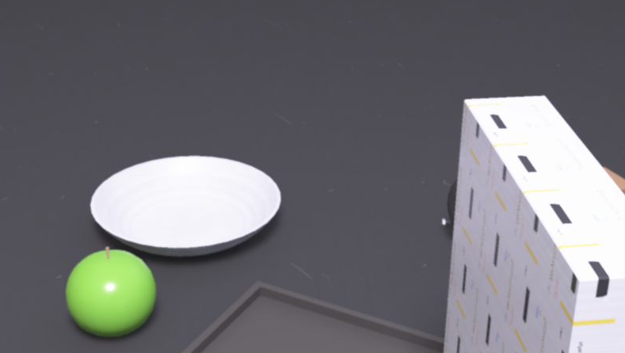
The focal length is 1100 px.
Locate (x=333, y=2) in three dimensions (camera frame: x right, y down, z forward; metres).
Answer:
(0.032, -0.271, 1.712)

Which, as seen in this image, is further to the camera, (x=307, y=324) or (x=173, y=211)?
(x=173, y=211)

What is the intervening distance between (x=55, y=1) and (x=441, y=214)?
2.761 feet

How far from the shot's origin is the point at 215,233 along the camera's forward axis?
1078mm

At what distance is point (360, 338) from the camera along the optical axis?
3.048 ft

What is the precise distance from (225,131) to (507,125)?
0.720 metres

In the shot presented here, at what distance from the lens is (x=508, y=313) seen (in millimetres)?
572

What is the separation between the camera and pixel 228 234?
107.6 centimetres

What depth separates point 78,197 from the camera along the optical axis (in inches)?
45.19

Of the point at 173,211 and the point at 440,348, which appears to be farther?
the point at 173,211

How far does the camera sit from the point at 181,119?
132.3cm

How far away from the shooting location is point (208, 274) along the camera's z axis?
1020 millimetres

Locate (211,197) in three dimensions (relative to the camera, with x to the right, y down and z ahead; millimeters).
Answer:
(-105, 22, 1135)

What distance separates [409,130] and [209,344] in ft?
1.552

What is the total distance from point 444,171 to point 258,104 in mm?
275

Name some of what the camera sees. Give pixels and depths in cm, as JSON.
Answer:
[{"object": "bowl", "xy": [185, 205], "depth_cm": 112.7}]

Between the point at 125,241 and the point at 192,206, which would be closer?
the point at 125,241

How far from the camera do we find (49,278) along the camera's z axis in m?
1.011
